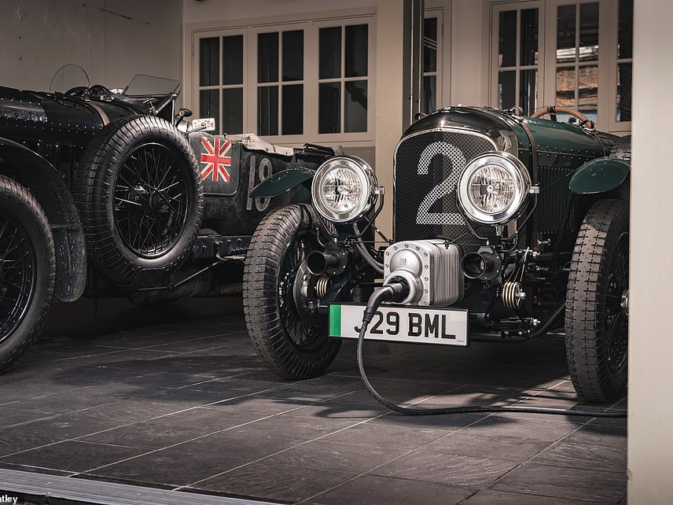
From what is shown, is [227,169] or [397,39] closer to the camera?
[227,169]

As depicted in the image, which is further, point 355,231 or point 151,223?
point 151,223

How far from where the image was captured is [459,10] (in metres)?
9.36

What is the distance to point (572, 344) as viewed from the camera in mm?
3465

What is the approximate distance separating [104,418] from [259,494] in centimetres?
116

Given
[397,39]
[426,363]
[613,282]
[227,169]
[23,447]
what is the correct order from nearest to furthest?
[23,447] < [613,282] < [426,363] < [227,169] < [397,39]

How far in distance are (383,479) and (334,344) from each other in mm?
1800

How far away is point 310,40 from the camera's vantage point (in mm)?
9801

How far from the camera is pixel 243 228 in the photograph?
19.7 feet

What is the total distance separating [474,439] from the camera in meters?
2.97

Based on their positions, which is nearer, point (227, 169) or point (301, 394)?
point (301, 394)

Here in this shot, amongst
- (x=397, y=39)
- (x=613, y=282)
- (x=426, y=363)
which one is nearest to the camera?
(x=613, y=282)

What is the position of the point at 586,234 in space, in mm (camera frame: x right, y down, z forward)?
(1002, -74, 3622)

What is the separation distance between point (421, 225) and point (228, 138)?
2224 millimetres

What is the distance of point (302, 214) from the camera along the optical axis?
4209 millimetres

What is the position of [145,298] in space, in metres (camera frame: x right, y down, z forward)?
(-1.29, 0.31, 6.14)

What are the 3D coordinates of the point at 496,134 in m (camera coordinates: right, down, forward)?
(0.71, -0.52, 4.01)

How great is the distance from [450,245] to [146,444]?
150cm

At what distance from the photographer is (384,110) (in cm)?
819

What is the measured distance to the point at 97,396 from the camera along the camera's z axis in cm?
374

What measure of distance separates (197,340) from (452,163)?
7.38ft

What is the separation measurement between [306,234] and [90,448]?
5.58 feet

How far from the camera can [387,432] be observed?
3.08 meters
